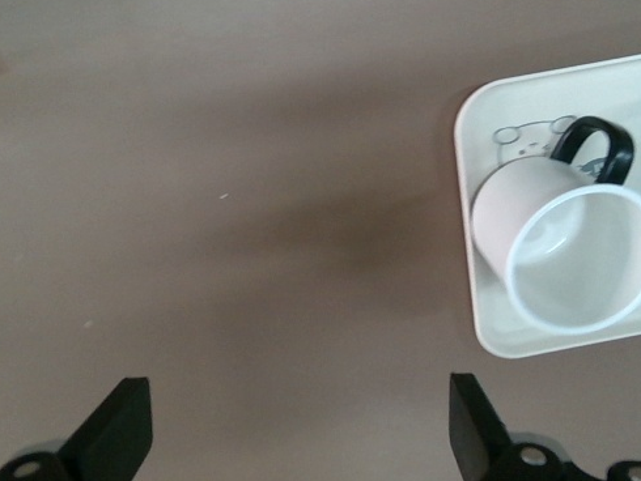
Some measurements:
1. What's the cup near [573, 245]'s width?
89 millimetres
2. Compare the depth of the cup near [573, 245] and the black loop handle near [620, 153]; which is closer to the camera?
the black loop handle
